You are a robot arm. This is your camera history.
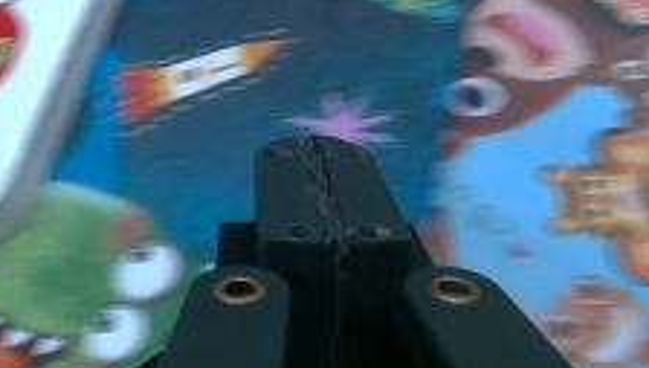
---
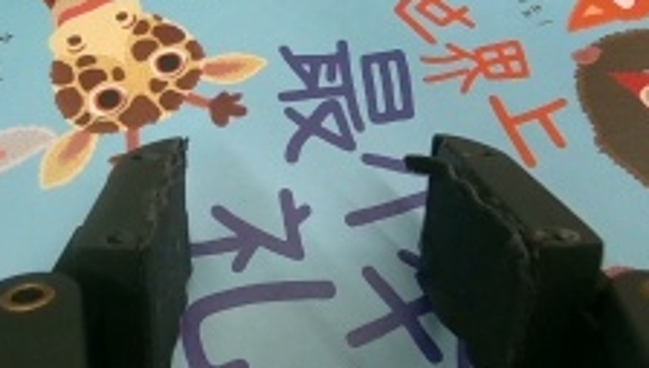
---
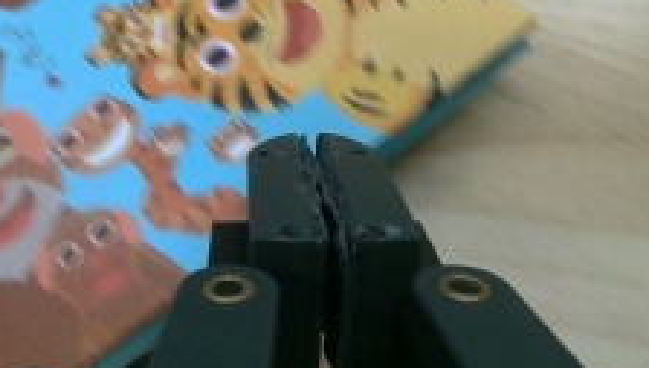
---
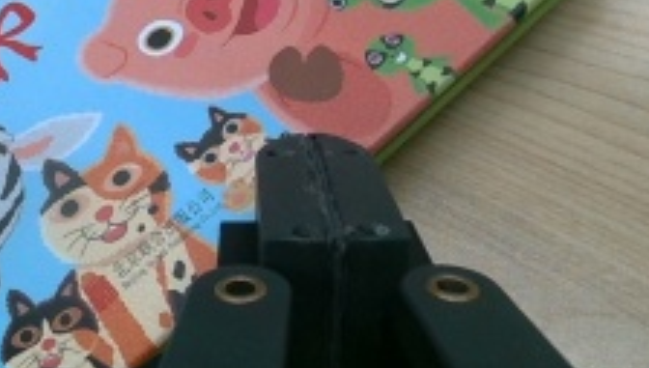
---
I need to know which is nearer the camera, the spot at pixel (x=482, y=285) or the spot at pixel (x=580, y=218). The spot at pixel (x=482, y=285)
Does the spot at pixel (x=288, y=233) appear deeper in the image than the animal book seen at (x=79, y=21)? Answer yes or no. No
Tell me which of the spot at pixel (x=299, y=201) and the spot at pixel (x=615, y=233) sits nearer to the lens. The spot at pixel (x=299, y=201)
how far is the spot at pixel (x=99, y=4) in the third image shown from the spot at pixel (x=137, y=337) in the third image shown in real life Around 7.7 centimeters
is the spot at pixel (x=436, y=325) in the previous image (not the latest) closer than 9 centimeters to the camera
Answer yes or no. Yes
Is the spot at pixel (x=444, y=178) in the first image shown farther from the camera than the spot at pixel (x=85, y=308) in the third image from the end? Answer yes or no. Yes
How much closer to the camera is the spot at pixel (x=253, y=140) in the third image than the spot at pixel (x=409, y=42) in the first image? 2.8 centimeters
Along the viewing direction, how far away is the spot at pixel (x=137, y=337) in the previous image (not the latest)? Around 10.5 centimeters
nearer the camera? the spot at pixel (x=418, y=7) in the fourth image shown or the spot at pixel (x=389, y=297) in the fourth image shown The spot at pixel (x=389, y=297) in the fourth image shown
